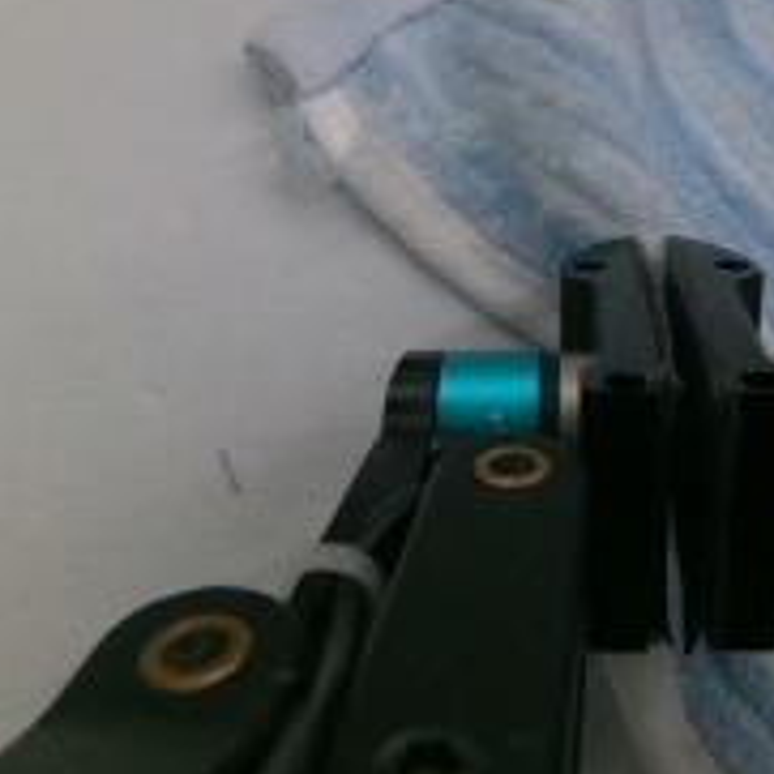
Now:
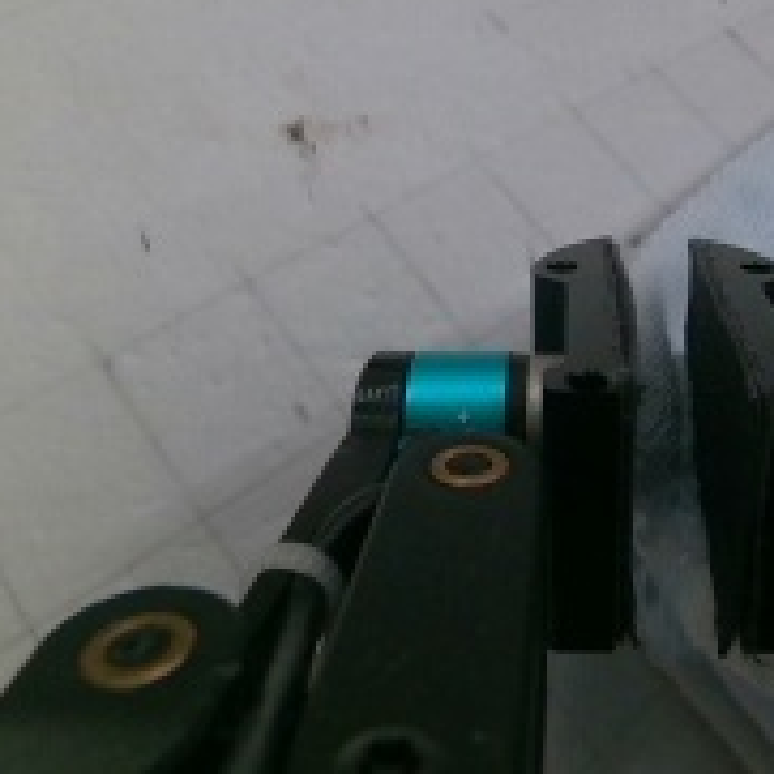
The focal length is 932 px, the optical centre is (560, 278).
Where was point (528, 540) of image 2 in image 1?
on the gripper
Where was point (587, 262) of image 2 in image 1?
on the gripper
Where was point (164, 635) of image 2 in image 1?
on the gripper
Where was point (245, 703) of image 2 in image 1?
on the gripper
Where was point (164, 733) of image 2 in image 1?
on the gripper
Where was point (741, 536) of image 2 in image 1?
on the gripper
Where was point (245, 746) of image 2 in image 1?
on the gripper
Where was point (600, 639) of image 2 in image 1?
on the gripper
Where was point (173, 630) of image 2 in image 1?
on the gripper
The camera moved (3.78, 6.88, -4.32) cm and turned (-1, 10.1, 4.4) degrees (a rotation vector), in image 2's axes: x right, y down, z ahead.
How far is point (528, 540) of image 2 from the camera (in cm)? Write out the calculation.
In image 1: it moves with the camera, so can't triangulate
Depth by eye ≈ 6.2 cm
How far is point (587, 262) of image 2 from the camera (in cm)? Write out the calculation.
In image 1: it moves with the camera, so can't triangulate
Depth by eye ≈ 9.8 cm
